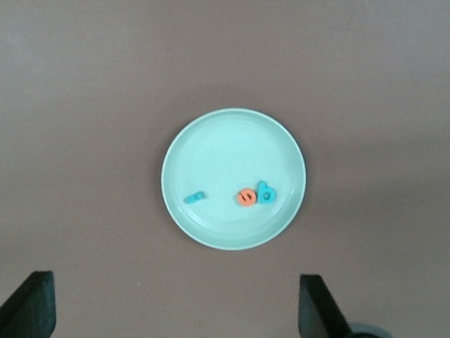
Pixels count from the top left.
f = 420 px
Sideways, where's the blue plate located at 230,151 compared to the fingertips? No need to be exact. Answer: Right: 5 cm
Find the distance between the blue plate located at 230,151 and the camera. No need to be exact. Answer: 59 cm
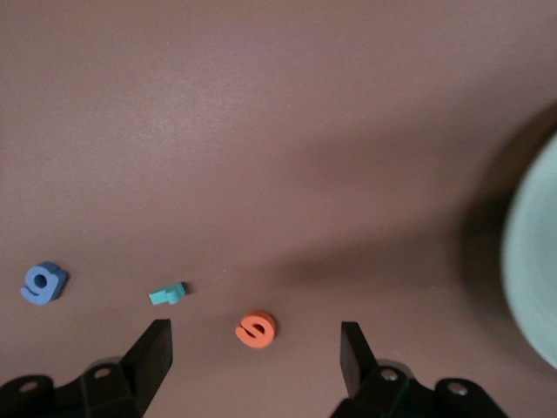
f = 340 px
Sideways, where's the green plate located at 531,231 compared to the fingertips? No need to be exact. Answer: Right: 16 cm
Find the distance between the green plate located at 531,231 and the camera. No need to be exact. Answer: 20 cm
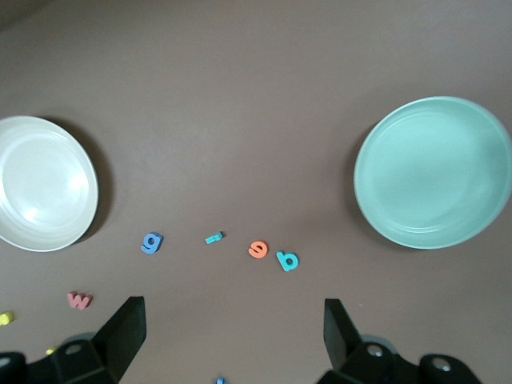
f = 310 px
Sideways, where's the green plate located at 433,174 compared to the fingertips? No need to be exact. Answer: Right: 25 cm
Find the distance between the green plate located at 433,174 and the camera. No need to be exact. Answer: 42 cm
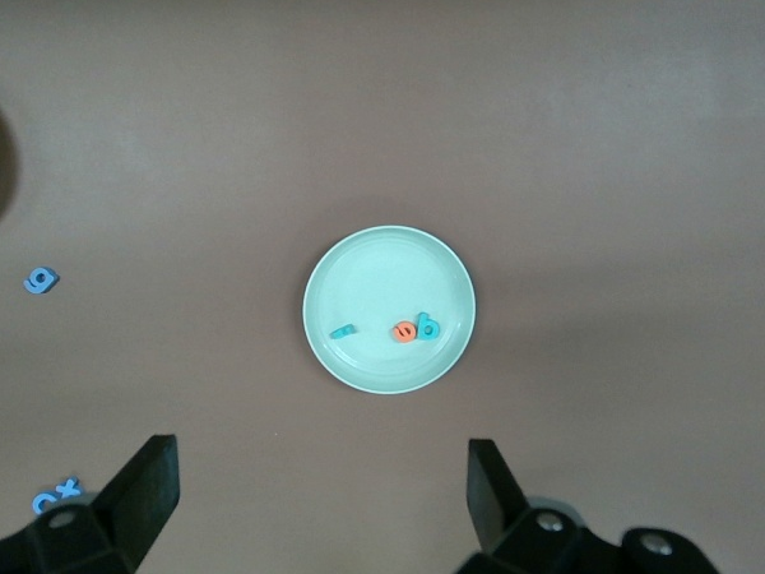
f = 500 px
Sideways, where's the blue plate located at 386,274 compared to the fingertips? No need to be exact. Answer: Right: 5 cm
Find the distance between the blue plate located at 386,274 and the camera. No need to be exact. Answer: 58 cm
